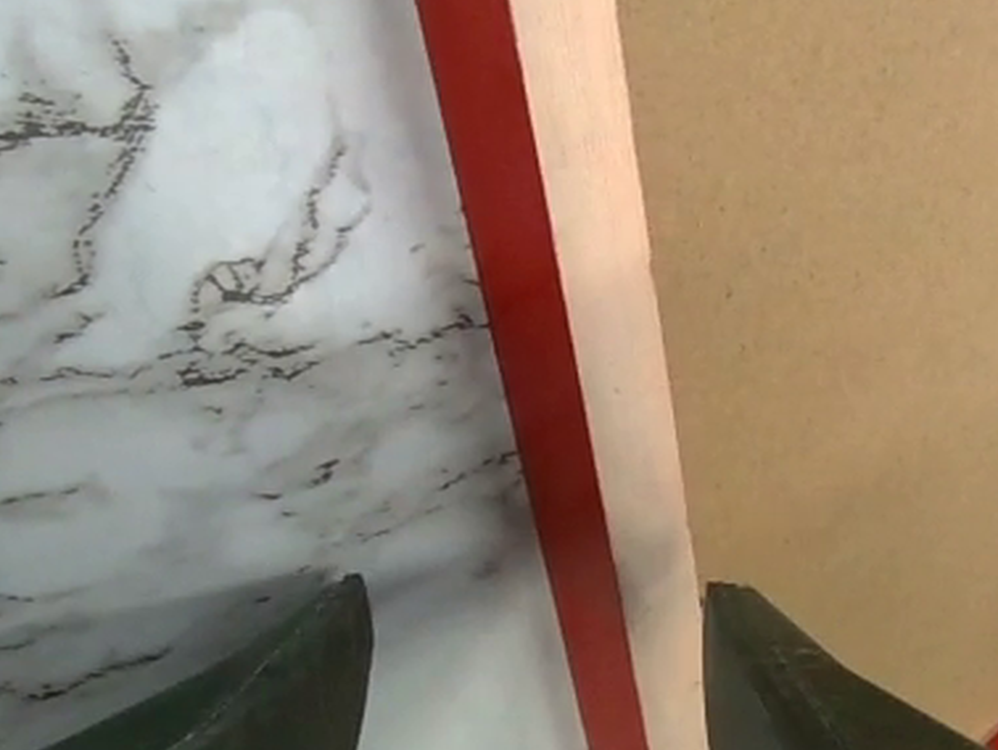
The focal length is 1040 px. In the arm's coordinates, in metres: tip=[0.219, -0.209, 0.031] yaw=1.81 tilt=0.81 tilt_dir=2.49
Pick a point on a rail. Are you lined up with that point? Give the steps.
Rail: at (579, 365)
Going straight down, the gripper lands at: (464, 563)
Gap right in the picture ≈ 0.010 m
Gap up in the picture ≈ 0.035 m
Picture right, in the arm's axes = (cos(yaw), sin(yaw)) = (cos(1.81), sin(1.81)) = (-0.237, 0.972)
Picture up, in the arm's axes = (-sin(yaw), cos(yaw)) = (-0.972, -0.237)
Move = gap right · picture right + gap up · picture up = 0.010 · (-0.237, 0.972) + 0.035 · (-0.972, -0.237) = (-0.036, 0.001) m
Target = tip + move = (0.219, -0.209) + (-0.036, 0.001) = (0.183, -0.208) m
Length of the move = √((-0.036)² + 0.001²) = 0.036 m
Lined up (within 0.02 m)? 0.036 ≥ 0.02, so no
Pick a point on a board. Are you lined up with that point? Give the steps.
Board: at (975, 233)
Going straight down, the gripper lands at: (464, 563)
Gap right in the picture ≈ 0.118 m
Gap up in the picture ≈ 0.040 m
Picture right, in the arm's axes = (cos(yaw), sin(yaw)) = (cos(1.81), sin(1.81)) = (-0.237, 0.972)
Picture up, in the arm's axes = (-sin(yaw), cos(yaw)) = (-0.972, -0.237)
Move = gap right · picture right + gap up · picture up = 0.118 · (-0.237, 0.972) + 0.040 · (-0.972, -0.237) = (-0.067, 0.105) m
Target = tip + move = (0.219, -0.209) + (-0.067, 0.105) = (0.152, -0.104) m
Length of the move = √((-0.067)² + 0.105²) = 0.125 m
Lined up (within 0.02 m)? 0.125 ≥ 0.02, so no
